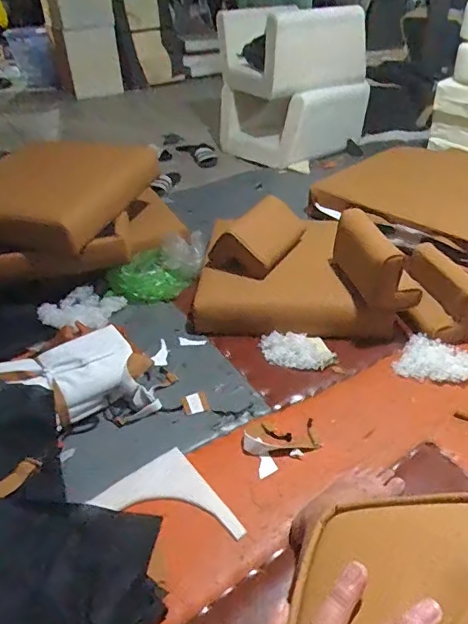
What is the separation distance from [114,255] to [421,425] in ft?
3.204

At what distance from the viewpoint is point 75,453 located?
1.032 m

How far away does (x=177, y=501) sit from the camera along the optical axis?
958 millimetres

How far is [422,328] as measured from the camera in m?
1.278

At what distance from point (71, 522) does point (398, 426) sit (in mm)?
720

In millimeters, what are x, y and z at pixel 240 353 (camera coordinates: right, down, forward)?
(19, 113, 1309)

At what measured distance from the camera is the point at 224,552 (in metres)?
0.874

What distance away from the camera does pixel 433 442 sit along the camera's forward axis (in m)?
1.055

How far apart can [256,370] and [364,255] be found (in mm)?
415

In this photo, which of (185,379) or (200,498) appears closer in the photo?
(200,498)

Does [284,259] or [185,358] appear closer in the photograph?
[185,358]

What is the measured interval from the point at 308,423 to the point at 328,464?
0.109 m

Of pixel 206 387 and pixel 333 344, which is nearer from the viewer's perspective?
pixel 206 387

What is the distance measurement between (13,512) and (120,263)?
81.6cm

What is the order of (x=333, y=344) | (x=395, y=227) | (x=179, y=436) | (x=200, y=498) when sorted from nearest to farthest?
(x=200, y=498) < (x=179, y=436) < (x=333, y=344) < (x=395, y=227)

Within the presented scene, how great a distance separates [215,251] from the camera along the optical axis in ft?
4.597

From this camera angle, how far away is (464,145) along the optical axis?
7.610ft

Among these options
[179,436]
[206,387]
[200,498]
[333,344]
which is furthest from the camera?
[333,344]

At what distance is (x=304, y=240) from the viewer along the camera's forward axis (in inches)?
59.09

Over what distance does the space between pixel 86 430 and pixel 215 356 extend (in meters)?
0.382

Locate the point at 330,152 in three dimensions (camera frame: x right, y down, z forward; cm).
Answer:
(51.4, -84.8, 255.3)

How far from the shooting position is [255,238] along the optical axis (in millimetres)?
1434

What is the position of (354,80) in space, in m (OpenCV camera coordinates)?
(0.605, -1.162, 2.417)
